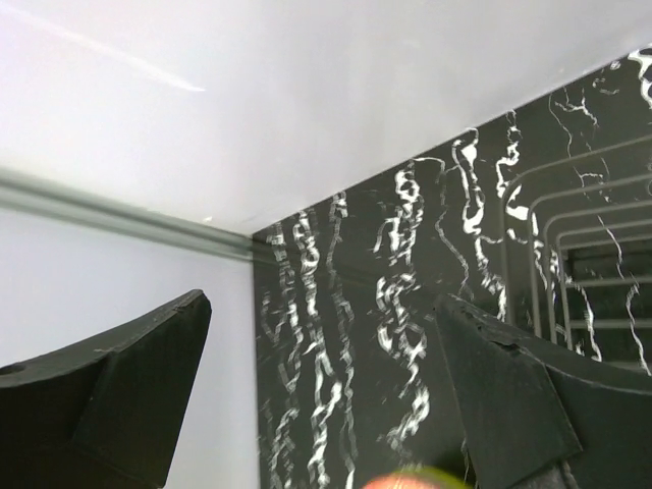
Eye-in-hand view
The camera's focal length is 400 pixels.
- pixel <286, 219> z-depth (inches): 22.5
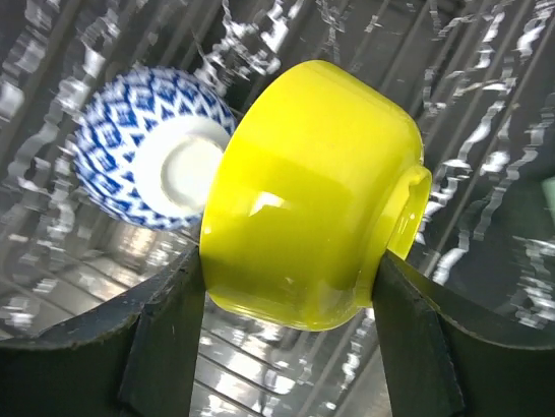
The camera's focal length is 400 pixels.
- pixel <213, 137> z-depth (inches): 10.0
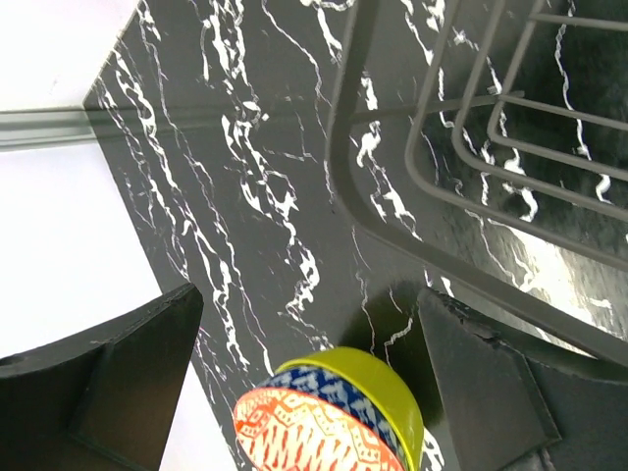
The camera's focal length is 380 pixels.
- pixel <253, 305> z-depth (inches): 13.6
